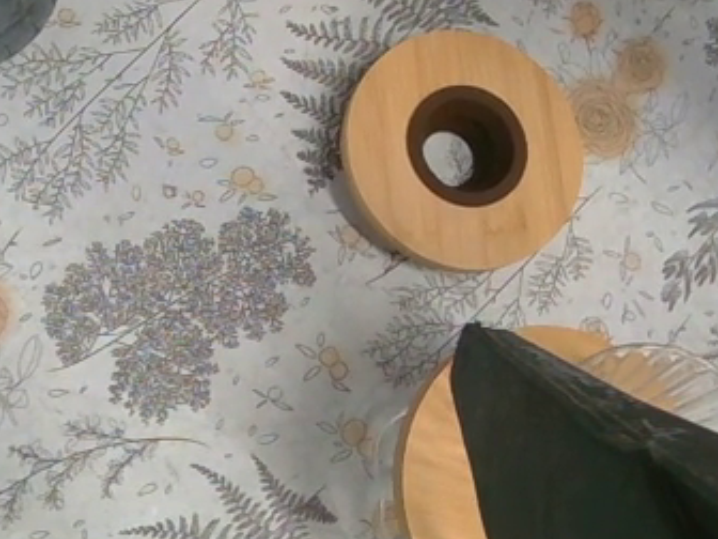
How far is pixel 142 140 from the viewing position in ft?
1.42

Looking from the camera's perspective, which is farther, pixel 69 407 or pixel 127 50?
pixel 127 50

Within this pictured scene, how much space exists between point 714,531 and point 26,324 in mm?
370

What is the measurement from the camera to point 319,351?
44.4cm

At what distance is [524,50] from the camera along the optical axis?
505mm

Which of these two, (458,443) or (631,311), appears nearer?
(458,443)

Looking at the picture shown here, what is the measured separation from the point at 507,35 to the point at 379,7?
0.234ft

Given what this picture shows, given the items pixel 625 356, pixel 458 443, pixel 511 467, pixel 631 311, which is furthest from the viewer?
pixel 631 311

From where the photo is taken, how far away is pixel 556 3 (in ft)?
1.69

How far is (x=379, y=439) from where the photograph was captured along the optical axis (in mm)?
445

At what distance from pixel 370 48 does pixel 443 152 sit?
6.6cm

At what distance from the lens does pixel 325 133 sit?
0.46 m

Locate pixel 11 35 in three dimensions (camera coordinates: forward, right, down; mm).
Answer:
(400, -159, -108)

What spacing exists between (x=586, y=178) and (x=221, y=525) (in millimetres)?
258

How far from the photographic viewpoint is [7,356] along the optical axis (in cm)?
39.9

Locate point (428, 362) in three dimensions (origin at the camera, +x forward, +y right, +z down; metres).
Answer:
(0.460, 0.032, 0.045)

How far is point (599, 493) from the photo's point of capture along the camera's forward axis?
0.337 ft

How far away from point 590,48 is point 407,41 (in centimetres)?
11.7

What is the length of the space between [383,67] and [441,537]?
0.730ft

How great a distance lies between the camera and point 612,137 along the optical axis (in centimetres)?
51.1

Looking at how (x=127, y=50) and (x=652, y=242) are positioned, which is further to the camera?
(x=652, y=242)

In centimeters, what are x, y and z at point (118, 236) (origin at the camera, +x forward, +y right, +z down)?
(42.3, -11.4, -1.6)

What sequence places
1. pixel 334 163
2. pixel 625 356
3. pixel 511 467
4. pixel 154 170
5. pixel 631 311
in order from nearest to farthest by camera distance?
pixel 511 467
pixel 625 356
pixel 154 170
pixel 334 163
pixel 631 311
